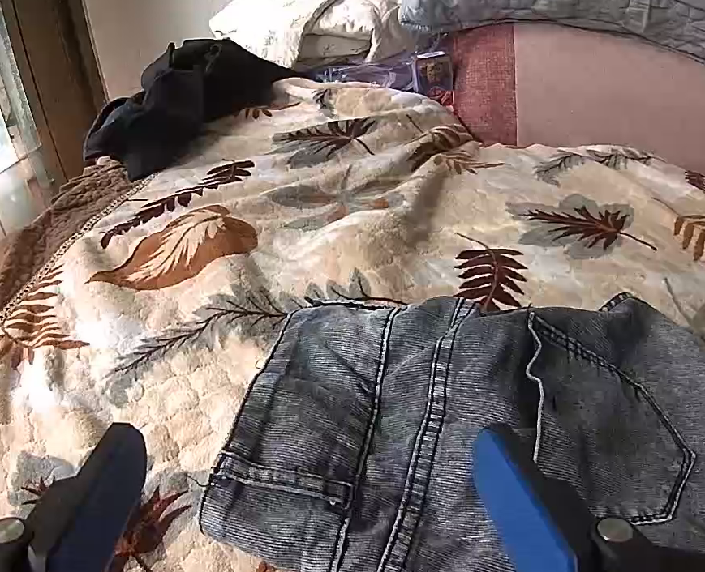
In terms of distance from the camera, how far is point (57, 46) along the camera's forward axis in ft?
3.002

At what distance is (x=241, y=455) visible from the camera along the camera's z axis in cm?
22.2

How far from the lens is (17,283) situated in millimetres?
416

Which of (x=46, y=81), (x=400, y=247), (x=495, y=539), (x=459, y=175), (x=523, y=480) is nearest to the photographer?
(x=523, y=480)

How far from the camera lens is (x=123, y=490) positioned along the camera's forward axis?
0.302ft

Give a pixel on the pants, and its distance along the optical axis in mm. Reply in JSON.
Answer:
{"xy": [569, 454], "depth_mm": 209}

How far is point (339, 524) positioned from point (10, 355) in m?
0.310

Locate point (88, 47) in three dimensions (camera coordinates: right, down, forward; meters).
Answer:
(-0.633, -0.597, 0.996)

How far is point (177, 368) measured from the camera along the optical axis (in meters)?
0.331

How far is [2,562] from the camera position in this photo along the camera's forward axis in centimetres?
5.6

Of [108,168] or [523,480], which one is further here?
[108,168]

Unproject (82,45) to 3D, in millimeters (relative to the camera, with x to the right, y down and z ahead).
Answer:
(-644, -598, 981)

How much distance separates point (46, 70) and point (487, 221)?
1.025 meters

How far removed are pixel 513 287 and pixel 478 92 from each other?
1.385ft

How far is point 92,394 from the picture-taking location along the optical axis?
0.308 m

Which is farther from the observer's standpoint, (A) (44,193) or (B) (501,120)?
(A) (44,193)

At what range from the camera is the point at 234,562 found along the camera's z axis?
21.7cm

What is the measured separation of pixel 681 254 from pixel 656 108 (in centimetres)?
31.9

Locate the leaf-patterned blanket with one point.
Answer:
[325,219]

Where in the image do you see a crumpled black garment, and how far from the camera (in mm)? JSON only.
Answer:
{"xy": [179, 98], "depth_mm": 674}
